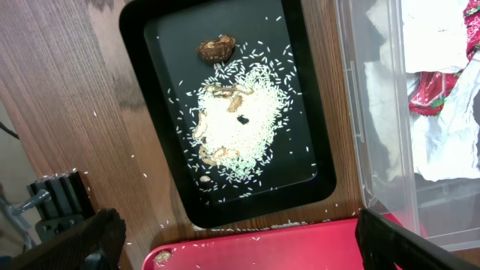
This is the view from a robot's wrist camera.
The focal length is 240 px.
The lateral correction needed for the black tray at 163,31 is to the left.
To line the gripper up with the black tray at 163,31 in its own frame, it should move 9.0 cm left and 5.7 cm up.
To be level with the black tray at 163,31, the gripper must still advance 23.9 cm.
